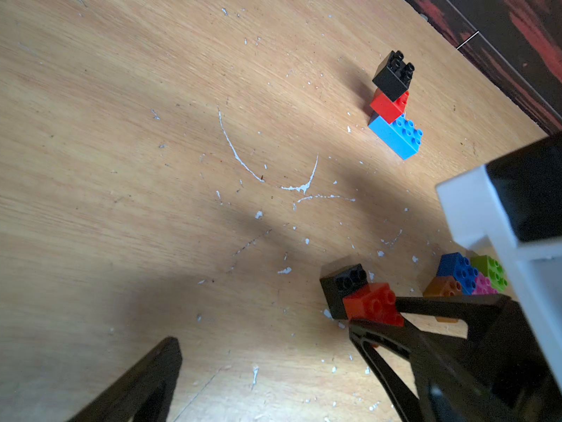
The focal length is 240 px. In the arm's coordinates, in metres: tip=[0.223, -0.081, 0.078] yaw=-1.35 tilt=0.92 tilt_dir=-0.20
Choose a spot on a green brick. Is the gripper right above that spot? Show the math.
Green brick: at (498, 282)
Spot straight below the gripper: (237, 330)
Gap right in the image ≈ 0.304 m
Gap up in the image ≈ 0.036 m
Image right, in the arm's axes = (cos(yaw), sin(yaw)) = (cos(-1.35), sin(-1.35)) = (0.219, -0.976)
Image up, in the arm's axes = (-sin(yaw), cos(yaw)) = (0.976, 0.219)
Move = gap right * image right + gap up * image up = 0.304 * (0.219, -0.976) + 0.036 * (0.976, 0.219) = (0.102, -0.289) m
Goal = tip + move = (0.223, -0.081) + (0.102, -0.289) = (0.325, -0.370) m
Distance to move = sqrt(0.102^2 + (-0.289)^2) = 0.306 m
Lined up (within 0.02 m)? 0.306 >= 0.02, so no
